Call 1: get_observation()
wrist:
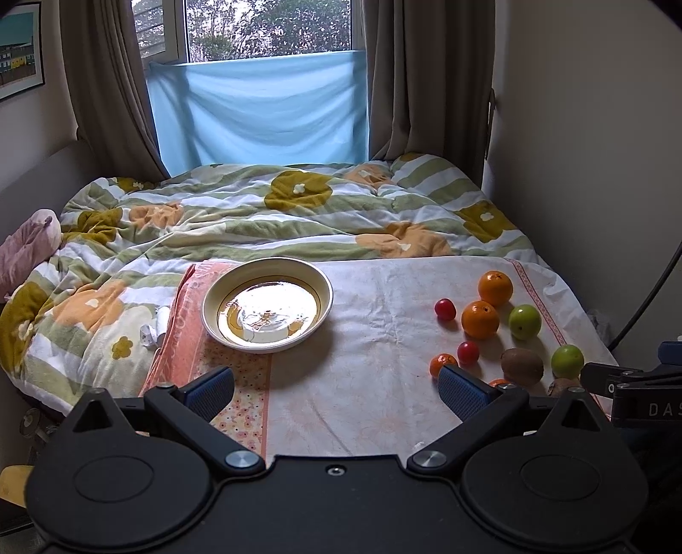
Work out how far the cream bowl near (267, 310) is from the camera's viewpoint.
481 mm
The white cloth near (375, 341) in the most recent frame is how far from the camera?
442 mm
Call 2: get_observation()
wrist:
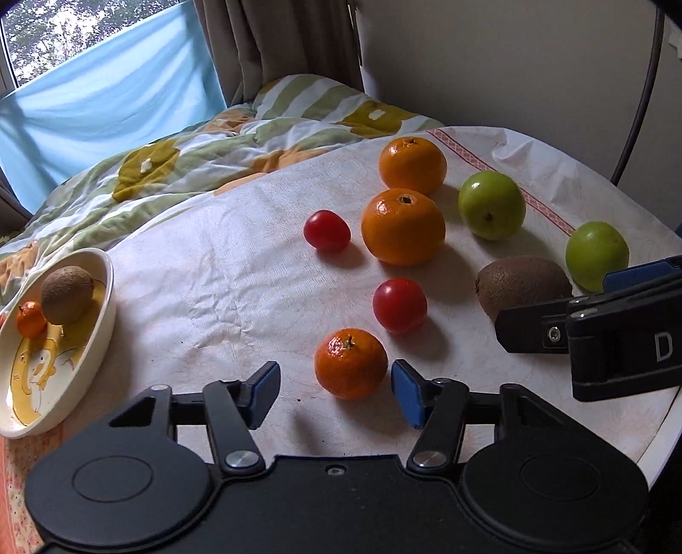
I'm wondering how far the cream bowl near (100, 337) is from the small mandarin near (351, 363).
179 mm
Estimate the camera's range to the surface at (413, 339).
185 mm
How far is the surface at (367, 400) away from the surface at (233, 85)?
1325 mm
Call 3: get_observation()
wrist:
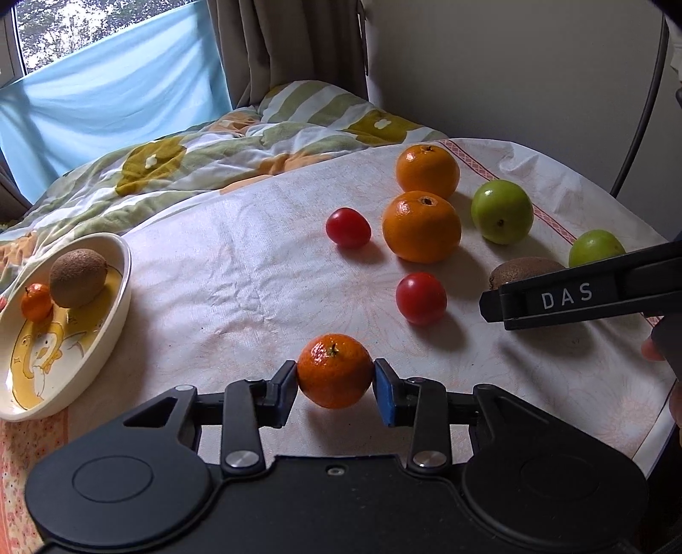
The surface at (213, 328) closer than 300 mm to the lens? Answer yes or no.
Yes
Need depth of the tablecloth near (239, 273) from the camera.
239 mm
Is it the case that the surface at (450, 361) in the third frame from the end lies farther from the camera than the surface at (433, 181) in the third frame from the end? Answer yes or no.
No
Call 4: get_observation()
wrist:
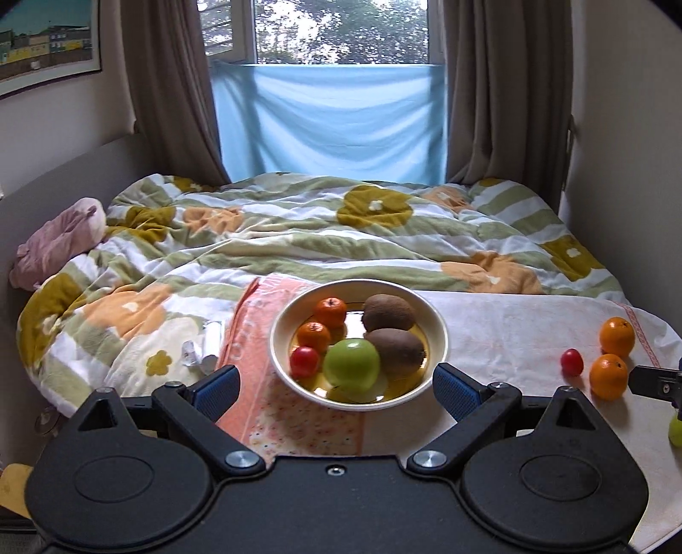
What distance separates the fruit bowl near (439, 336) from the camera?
344 mm
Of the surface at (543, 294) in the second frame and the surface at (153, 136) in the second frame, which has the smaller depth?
The surface at (543, 294) in the second frame
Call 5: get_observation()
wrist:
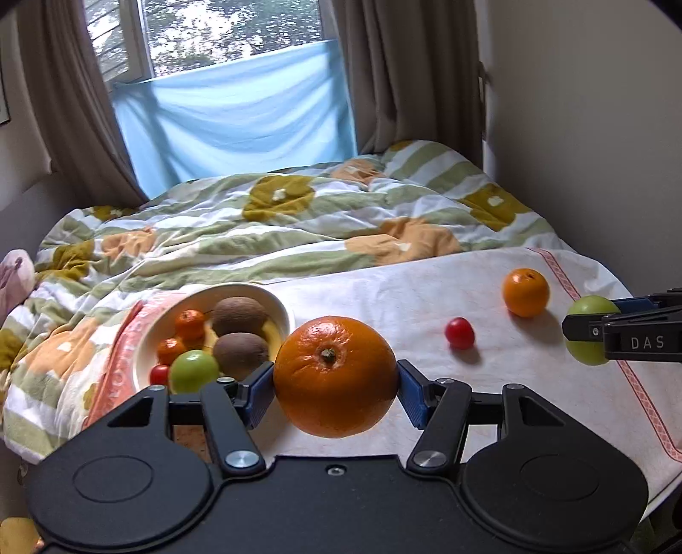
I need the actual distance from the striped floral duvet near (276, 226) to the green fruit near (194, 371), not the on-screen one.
681 mm
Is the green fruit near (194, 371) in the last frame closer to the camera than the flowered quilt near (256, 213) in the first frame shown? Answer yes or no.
Yes
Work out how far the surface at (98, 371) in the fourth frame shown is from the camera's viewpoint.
566 mm
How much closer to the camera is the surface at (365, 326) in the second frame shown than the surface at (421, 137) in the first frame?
1079 mm
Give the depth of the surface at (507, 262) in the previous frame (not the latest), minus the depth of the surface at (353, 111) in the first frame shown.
-648 mm
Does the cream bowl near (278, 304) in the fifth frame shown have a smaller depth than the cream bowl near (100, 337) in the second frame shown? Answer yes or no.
No
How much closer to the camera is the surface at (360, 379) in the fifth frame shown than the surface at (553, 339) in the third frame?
61 mm
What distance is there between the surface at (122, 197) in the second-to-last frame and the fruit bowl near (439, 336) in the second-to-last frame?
1314 mm
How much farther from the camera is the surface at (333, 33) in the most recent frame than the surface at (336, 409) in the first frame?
705 mm
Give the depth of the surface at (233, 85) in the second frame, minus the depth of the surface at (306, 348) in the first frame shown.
595 mm
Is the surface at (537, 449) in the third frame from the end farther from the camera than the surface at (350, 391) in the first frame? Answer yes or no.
No
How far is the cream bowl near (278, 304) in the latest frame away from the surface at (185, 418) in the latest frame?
270 mm
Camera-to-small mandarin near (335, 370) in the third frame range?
133 mm
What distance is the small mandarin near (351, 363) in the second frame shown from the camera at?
136 mm
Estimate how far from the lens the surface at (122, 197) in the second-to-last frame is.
1057 mm
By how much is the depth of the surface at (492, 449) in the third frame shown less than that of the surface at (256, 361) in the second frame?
127 mm
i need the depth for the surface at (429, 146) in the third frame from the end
262 mm
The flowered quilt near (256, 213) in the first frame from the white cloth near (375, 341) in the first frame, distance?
818 mm
